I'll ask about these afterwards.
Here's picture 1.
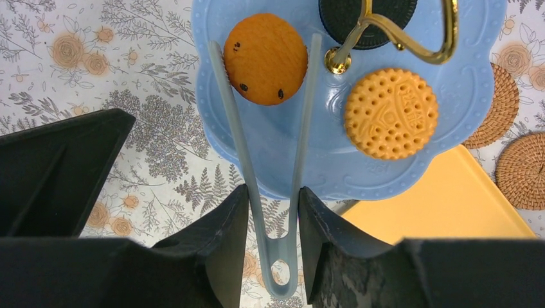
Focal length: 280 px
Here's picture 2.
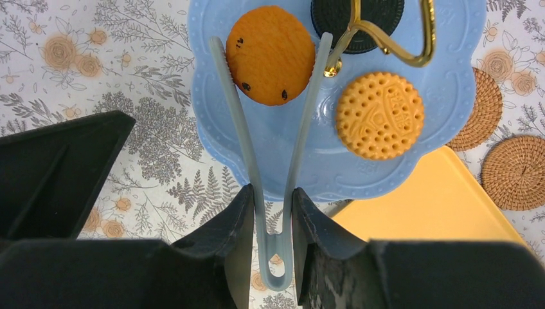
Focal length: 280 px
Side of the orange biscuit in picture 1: right.
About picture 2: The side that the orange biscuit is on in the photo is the right.
